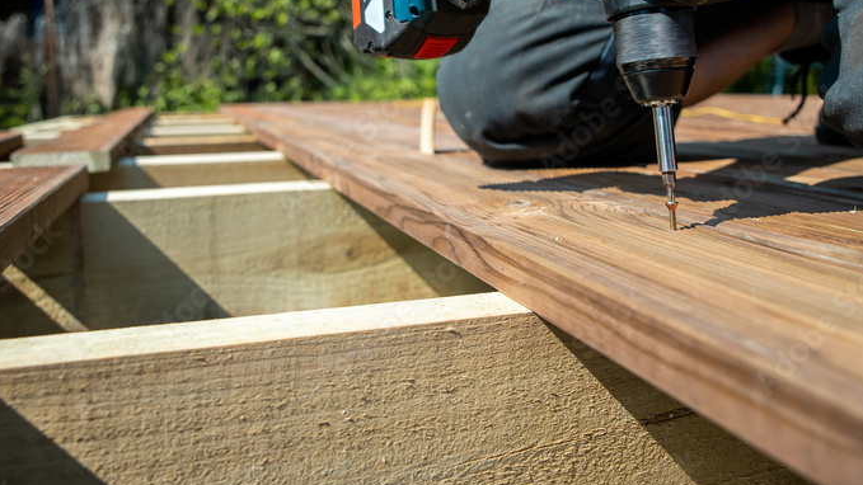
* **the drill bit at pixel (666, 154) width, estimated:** 10 mm
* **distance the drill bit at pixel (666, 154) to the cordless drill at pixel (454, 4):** 200 mm
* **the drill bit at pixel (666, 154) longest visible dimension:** 65 mm
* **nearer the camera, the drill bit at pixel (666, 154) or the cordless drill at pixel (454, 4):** the drill bit
